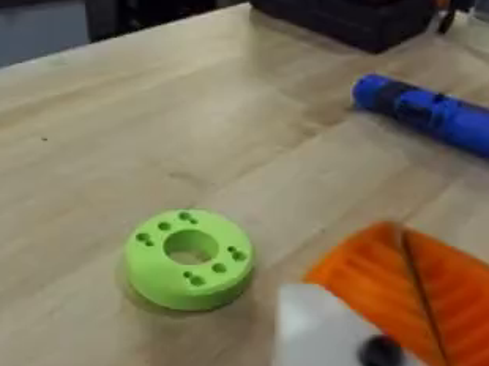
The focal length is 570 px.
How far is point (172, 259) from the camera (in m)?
0.416
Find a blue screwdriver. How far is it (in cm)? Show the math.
Location: (470, 126)
Endpoints: (456, 145), (470, 105)
Size in pixels = √((470 − 456)² + (145 − 105)²) = 42 px
Actual size ≈ 4.2 cm
Distance from the camera = focal length × actual size ÷ size in pixels = 570 × 4.2 ÷ 42 = 57.0 cm
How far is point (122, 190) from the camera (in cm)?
47.9
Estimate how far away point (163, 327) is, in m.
0.369
